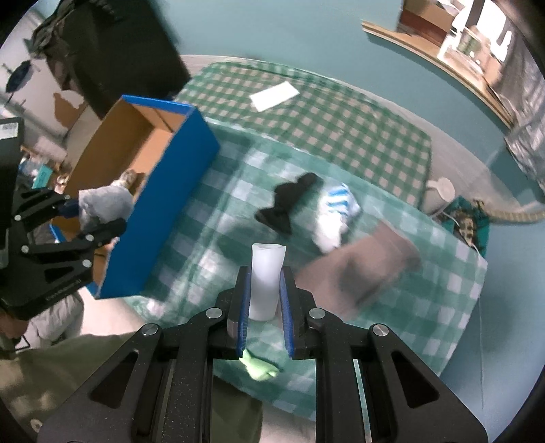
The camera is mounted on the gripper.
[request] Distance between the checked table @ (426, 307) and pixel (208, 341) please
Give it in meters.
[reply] Looks like 0.346 meters.
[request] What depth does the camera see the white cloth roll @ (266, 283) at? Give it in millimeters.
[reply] Maybe 114 millimeters.
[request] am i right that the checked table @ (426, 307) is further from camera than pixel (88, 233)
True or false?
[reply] true
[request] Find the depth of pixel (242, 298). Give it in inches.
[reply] Its depth is about 3.4 inches.
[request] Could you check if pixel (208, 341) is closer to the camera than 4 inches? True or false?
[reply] true
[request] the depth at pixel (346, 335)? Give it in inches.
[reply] The depth is 2.4 inches.
